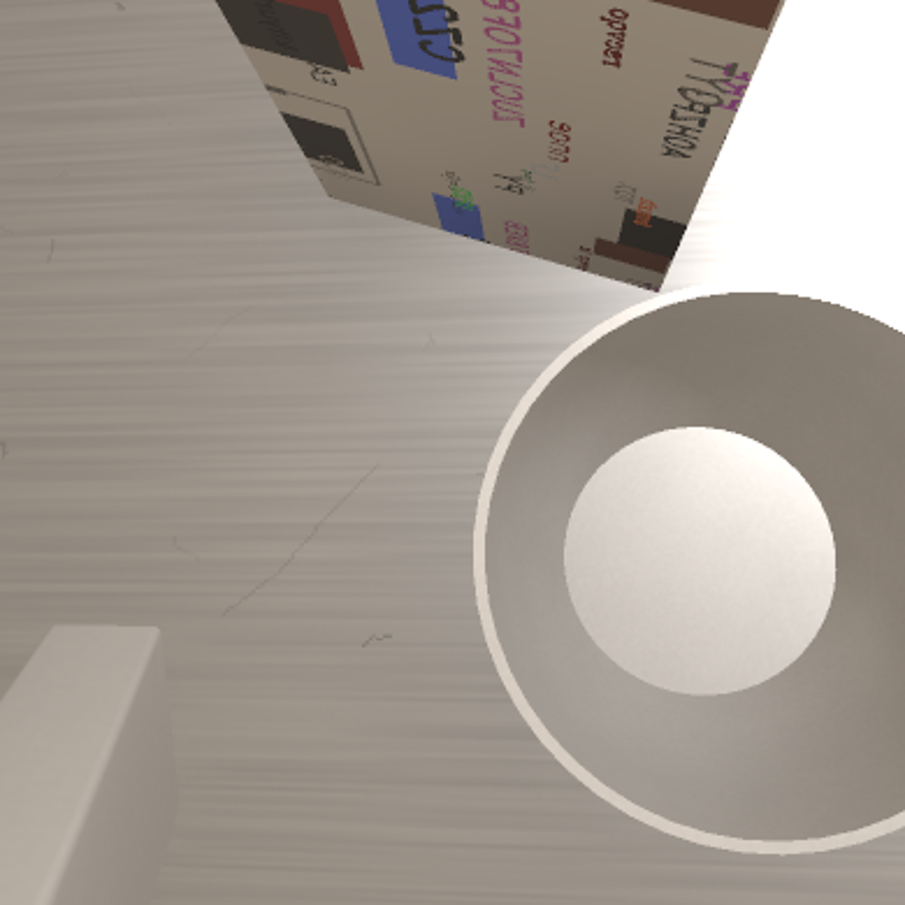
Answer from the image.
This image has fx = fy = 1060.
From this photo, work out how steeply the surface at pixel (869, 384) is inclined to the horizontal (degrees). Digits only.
82
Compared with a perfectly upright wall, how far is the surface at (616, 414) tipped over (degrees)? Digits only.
23
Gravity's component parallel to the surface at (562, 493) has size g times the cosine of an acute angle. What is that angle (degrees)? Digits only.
27
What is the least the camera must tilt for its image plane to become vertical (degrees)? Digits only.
82
